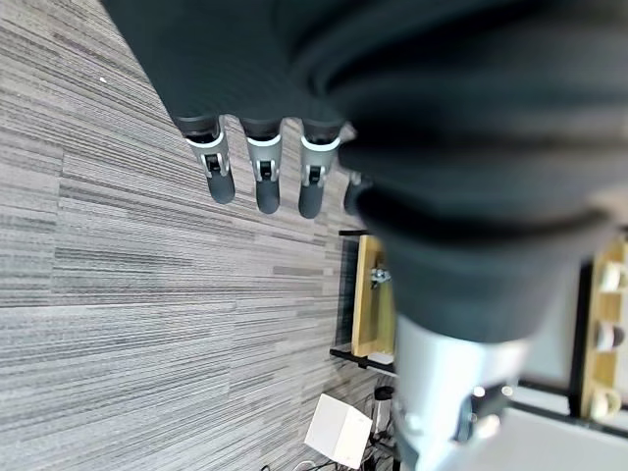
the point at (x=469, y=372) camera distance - 0.061 m
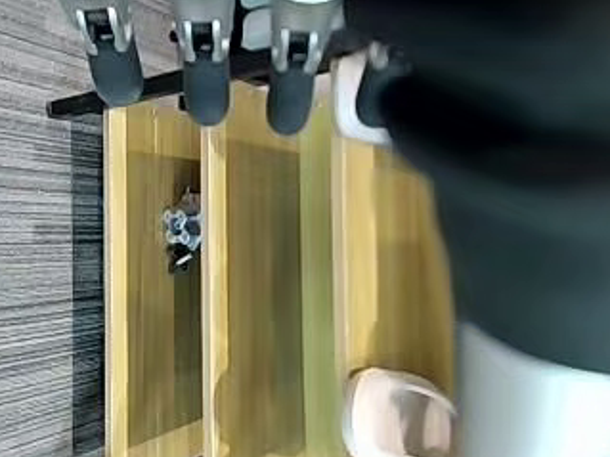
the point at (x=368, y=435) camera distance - 0.631 m
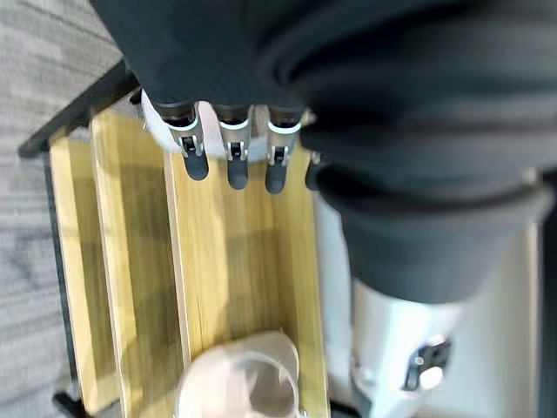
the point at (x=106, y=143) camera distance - 0.416 m
